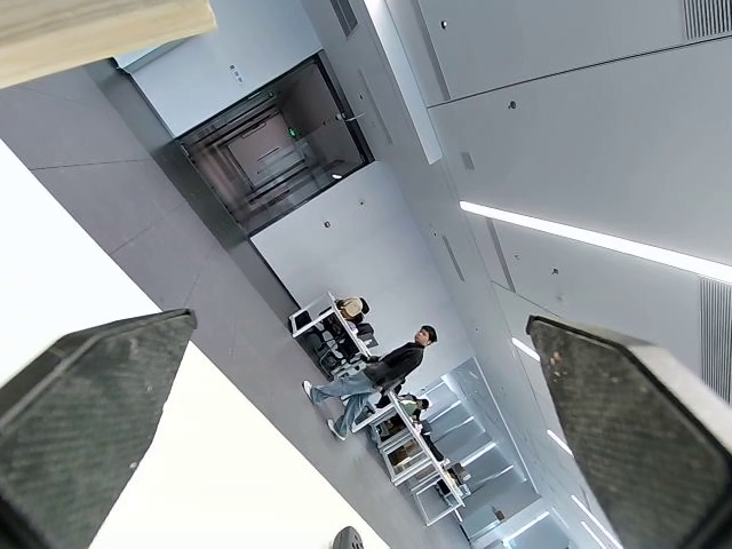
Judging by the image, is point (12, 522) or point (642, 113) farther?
point (642, 113)

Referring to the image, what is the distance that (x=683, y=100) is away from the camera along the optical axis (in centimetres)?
124.7

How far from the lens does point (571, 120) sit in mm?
1719

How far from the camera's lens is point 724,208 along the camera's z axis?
1.287m

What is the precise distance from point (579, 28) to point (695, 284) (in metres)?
1.222

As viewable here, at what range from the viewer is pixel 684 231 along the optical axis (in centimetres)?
148.6

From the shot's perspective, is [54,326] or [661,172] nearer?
[54,326]

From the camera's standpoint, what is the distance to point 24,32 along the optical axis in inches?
6.81

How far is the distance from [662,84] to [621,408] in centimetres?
181.5

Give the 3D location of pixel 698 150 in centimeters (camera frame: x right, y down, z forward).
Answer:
(125.8, -54.9, 129.0)

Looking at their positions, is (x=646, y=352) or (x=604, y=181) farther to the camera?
(x=604, y=181)

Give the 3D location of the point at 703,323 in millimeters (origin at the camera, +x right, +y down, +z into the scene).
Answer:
(1588, 125, 1609)

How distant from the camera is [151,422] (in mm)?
79

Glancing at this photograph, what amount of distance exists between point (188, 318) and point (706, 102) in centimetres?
178.4

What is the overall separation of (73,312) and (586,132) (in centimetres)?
207.5

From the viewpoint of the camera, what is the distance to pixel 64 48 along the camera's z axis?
0.634ft

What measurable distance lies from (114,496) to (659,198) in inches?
80.43

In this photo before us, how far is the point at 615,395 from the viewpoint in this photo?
6.3 centimetres

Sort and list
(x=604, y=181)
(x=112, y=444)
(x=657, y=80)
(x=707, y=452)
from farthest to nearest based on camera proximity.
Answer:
(x=604, y=181)
(x=657, y=80)
(x=112, y=444)
(x=707, y=452)

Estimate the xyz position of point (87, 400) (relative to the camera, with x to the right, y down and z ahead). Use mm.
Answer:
(-50, 19, 63)

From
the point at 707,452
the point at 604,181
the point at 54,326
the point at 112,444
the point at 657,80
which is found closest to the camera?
the point at 707,452

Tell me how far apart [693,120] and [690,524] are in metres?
1.804

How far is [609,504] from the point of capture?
67 mm
